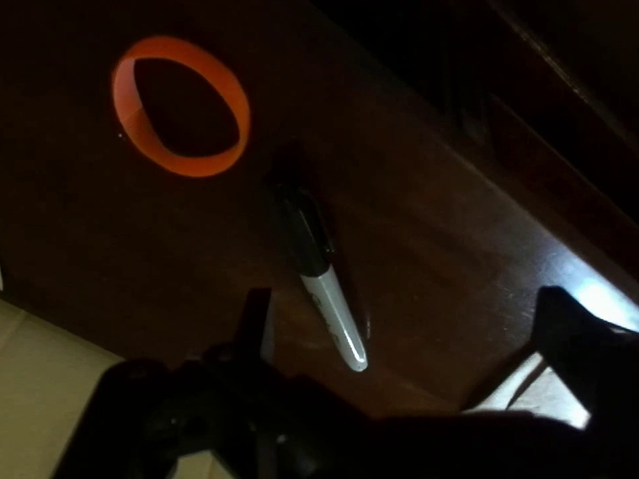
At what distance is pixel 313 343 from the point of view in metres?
0.293

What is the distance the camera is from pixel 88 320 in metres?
0.318

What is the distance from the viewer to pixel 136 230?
25.0 centimetres

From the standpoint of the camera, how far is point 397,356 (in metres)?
0.287

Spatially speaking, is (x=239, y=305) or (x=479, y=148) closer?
(x=479, y=148)

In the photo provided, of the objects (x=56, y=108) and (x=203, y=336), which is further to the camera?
(x=203, y=336)

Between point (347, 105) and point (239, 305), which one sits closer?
point (347, 105)

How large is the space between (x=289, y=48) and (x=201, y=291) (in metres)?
0.156

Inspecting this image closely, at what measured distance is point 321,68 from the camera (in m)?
0.171

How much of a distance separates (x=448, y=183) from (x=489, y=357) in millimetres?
125

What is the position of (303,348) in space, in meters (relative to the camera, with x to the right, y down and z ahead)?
(-0.010, 0.067, 0.298)

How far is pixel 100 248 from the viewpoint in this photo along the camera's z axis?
265 millimetres

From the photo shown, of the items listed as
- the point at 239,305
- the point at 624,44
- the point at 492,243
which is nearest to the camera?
the point at 492,243

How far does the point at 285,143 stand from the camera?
19.6 centimetres

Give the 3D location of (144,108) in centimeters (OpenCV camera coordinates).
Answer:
(-6.9, -5.2, 19.4)

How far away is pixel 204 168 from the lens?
0.649ft

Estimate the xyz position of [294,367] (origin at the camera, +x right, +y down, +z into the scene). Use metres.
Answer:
(-0.016, 0.083, 0.315)

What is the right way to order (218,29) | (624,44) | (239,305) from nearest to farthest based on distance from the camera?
(218,29) → (239,305) → (624,44)

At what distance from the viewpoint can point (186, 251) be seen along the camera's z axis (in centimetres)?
25.4

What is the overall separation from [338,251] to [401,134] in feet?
0.232

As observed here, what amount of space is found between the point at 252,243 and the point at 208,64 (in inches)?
3.74

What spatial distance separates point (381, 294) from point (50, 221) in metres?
0.178

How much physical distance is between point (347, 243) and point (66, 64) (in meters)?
0.137
